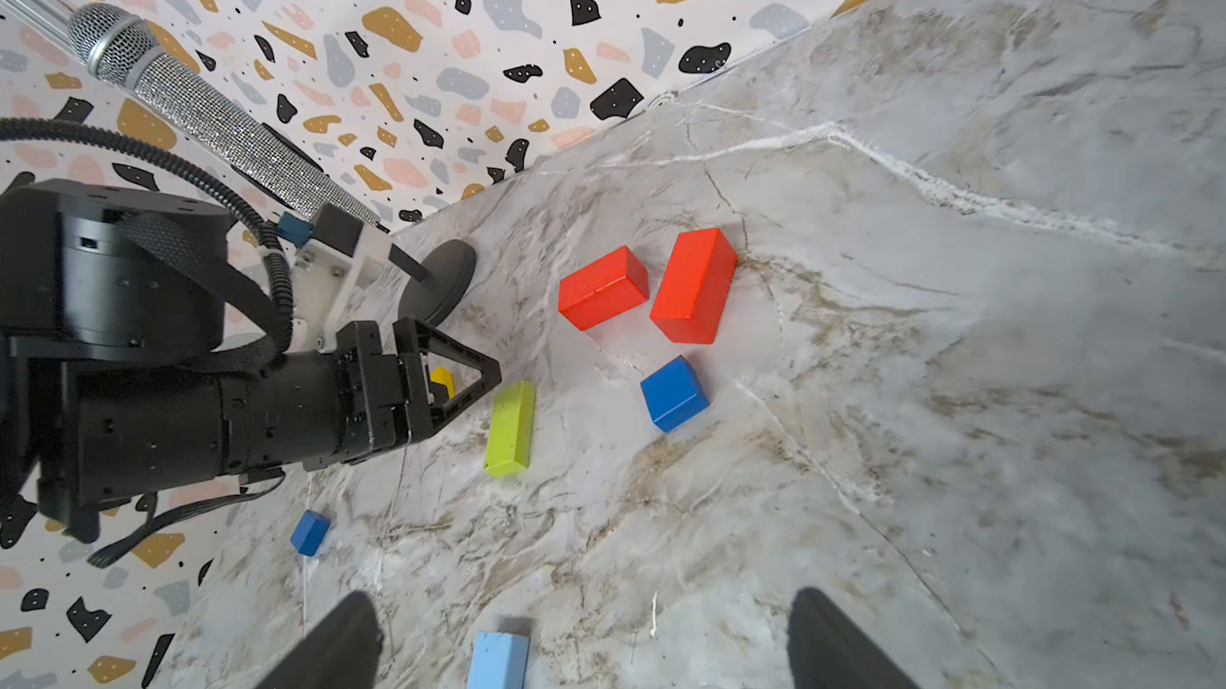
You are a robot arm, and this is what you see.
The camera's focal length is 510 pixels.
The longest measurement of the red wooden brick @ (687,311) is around 6.7 centimeters.
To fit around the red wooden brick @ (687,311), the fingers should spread 3.9 centimeters.
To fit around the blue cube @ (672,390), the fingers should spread 3.2 centimeters.
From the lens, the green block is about 35.7 centimeters away.
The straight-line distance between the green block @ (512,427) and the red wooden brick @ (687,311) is 15.0 centimeters.
